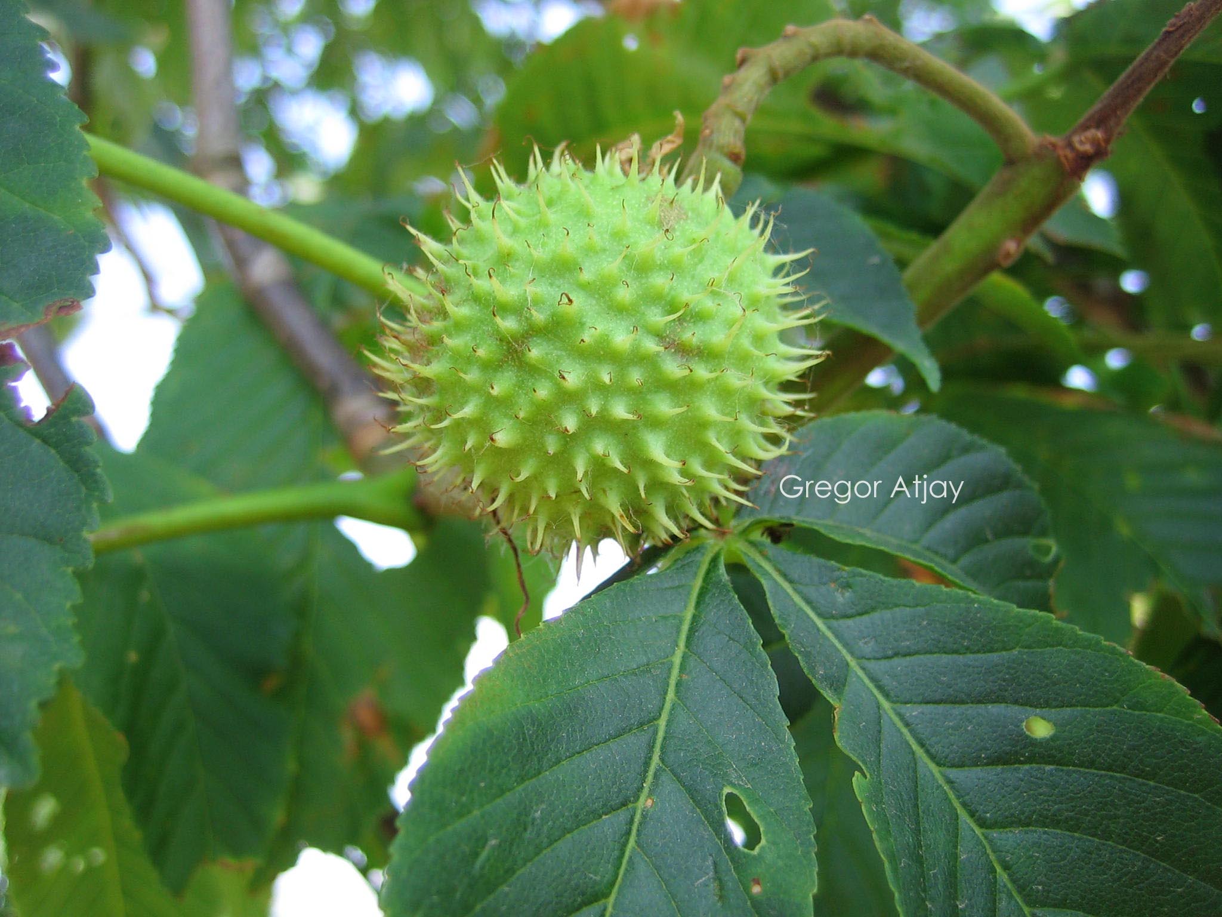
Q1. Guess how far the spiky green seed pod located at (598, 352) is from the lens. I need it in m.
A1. 0.174 m.

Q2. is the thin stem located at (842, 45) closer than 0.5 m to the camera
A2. Yes.

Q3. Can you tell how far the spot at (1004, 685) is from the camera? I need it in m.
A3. 0.168 m.

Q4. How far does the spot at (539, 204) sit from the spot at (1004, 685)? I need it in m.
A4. 0.087 m.

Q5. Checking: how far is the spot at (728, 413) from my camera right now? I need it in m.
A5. 0.180 m.

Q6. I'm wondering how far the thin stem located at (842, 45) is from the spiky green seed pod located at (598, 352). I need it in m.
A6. 0.059 m.

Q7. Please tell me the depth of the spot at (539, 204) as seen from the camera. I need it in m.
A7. 0.180 m.

